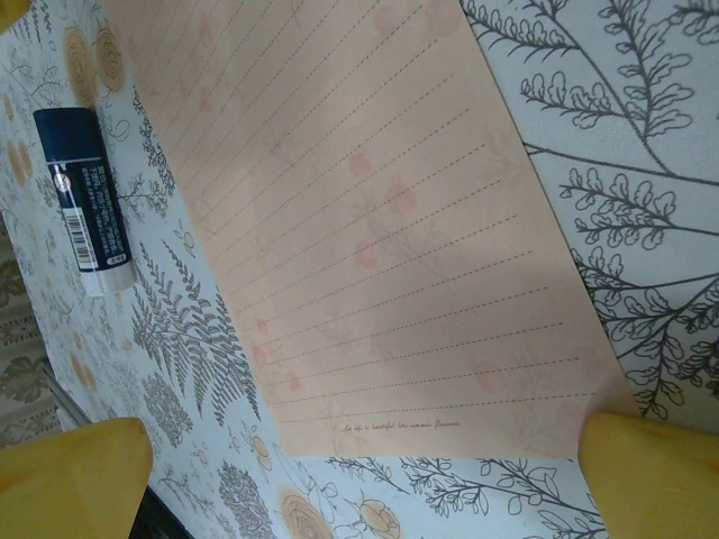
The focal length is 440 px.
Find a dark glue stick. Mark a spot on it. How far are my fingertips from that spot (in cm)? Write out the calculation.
Where the fingertips would meet: at (368, 436), depth: about 9.3 cm
Dark glue stick: at (84, 202), depth: about 22.2 cm
Forward = object depth - fingertip depth = 22.2 - 9.3 = 12.9 cm
Right of the fingertips: about -14.3 cm
Down from the fingertips: about -7.0 cm
Distance = sqrt(forward^2 + right^2 + down^2) = sqrt(12.9^2 + (-14.3)^2 + (-7.0)^2) = 20.5 cm
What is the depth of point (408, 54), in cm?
9.7
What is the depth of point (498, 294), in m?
0.098
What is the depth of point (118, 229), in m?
0.236
